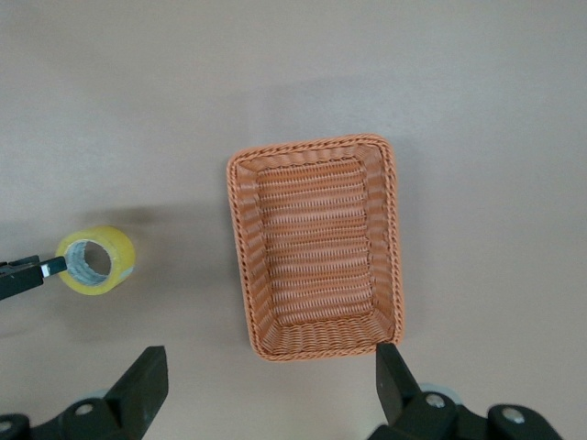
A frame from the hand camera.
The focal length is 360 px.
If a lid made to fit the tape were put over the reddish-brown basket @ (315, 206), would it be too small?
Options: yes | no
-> yes
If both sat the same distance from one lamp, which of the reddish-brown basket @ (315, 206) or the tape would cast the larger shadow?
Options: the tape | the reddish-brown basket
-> the reddish-brown basket
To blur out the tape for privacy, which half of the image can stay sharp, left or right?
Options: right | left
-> right
